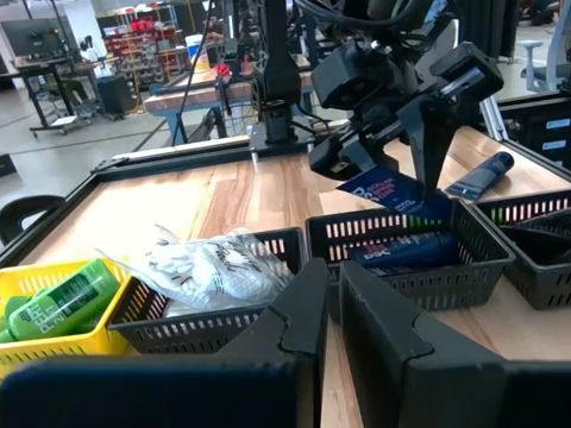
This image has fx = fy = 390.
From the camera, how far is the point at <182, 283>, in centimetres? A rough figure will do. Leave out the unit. 30
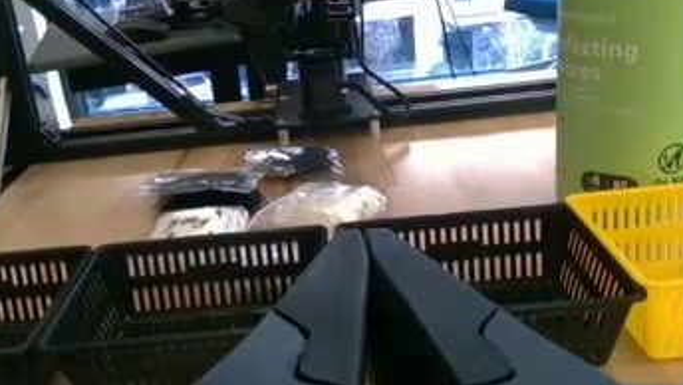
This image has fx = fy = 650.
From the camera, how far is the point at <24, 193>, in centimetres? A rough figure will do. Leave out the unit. 66
